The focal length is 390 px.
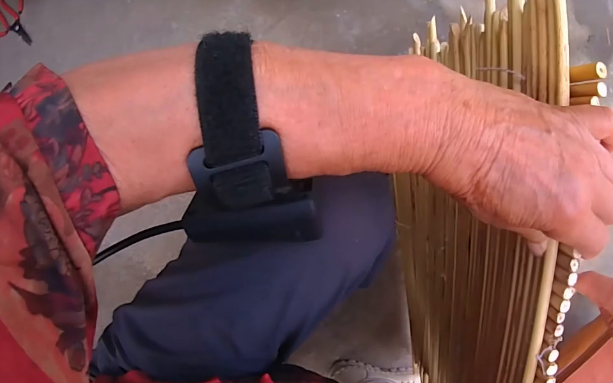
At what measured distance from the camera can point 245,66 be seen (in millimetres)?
140

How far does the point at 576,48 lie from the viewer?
2.159 feet

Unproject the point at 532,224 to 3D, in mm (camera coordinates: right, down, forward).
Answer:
(104, 14, 161)

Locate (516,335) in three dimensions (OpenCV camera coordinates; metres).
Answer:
(0.144, 0.100, 0.232)

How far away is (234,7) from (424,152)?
1.808 ft

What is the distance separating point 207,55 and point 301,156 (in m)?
0.053

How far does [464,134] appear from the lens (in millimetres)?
157

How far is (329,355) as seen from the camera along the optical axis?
2.360ft

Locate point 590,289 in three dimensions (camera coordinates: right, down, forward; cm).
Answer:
(17.8, 6.1, 19.6)

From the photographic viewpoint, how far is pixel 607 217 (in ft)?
0.539

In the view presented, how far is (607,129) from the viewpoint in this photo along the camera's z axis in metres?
0.164

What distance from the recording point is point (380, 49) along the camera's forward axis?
64.7cm

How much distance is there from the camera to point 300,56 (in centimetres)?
15.3

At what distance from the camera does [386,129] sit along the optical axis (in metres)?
0.155

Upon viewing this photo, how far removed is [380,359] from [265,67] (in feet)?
2.374
